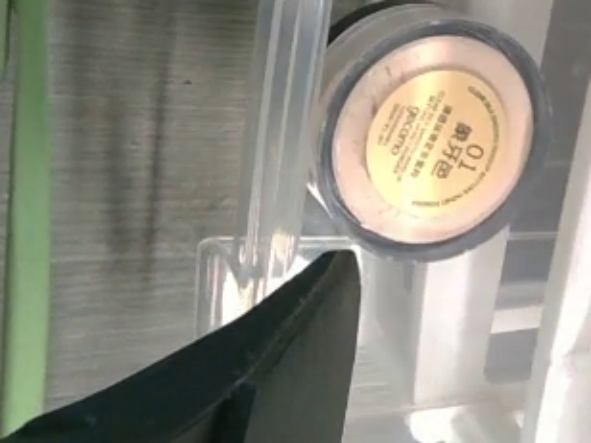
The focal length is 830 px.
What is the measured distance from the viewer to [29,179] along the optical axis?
183 millimetres

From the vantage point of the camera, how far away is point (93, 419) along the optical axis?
0.265 ft

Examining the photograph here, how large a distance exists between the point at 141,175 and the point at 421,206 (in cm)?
11.6

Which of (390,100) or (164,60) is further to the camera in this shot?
(164,60)

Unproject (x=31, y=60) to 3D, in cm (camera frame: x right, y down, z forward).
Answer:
(-4.9, -3.1, 17.3)

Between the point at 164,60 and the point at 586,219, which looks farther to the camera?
the point at 164,60

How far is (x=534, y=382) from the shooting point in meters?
0.201

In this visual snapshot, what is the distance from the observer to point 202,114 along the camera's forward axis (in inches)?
11.24

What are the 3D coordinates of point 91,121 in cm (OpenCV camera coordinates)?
(-6.1, -3.2, 27.7)

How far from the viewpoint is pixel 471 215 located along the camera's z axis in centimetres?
20.9

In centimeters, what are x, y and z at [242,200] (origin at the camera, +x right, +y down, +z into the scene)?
(-1.6, -0.8, 30.1)

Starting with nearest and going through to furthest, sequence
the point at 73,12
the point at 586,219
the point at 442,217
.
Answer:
the point at 586,219, the point at 442,217, the point at 73,12

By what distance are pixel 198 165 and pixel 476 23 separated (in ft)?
0.421

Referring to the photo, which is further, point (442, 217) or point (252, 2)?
point (252, 2)

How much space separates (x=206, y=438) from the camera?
2.95 inches

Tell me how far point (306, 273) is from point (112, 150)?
0.165 m

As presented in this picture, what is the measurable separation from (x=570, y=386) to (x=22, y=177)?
0.128 m

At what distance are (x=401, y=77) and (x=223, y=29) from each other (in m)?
0.101

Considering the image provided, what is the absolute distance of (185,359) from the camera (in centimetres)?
10.1

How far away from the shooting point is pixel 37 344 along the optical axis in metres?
0.199

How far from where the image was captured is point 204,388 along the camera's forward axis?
0.293 feet

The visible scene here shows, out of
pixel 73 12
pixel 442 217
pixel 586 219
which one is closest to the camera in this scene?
pixel 586 219

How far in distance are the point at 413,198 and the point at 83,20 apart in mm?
121
